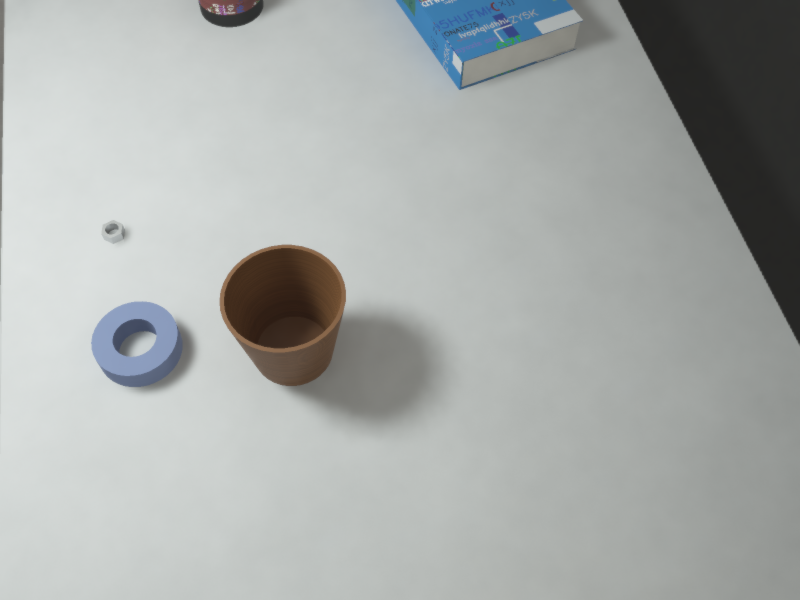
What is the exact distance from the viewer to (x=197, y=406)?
2.067ft

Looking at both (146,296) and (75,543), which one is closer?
(75,543)

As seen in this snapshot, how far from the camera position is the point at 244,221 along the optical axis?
71.7cm

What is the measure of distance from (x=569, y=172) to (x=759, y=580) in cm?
35.8

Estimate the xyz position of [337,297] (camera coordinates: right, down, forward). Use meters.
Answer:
(-0.044, -0.002, 0.607)

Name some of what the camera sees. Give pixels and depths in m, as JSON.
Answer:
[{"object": "cup", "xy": [285, 311], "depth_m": 0.660}, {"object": "nut", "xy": [111, 227], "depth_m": 0.707}]

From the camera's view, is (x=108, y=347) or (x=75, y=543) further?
(x=108, y=347)

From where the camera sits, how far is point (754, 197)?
915 millimetres

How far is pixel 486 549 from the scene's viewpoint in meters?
0.579

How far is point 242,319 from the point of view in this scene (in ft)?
2.040

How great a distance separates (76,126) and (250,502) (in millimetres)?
389

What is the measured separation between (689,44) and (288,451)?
68.7cm

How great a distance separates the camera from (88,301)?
675 mm

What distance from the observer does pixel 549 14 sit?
0.801 metres

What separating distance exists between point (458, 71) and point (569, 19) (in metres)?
0.117

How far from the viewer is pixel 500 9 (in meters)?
0.804

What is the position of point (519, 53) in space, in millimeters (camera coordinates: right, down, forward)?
(111, -228, 798)

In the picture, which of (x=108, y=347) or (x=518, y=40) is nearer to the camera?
(x=108, y=347)
